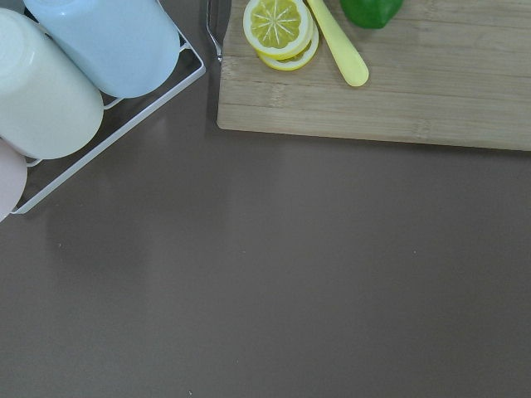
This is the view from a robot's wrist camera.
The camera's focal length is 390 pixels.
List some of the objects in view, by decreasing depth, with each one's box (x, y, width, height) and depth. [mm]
1. white metal rack: [12, 31, 194, 183]; 362 mm
2. wooden cutting board: [217, 0, 314, 150]; 349 mm
3. lemon slice: [258, 22, 61, 48]; 343 mm
4. yellow knife handle: [307, 0, 62, 87]; 341 mm
5. lemon slice: [243, 0, 70, 60]; 336 mm
6. white cup: [0, 139, 27, 82]; 274 mm
7. blue cup: [24, 0, 156, 98]; 243 mm
8. white cup: [0, 8, 104, 151]; 243 mm

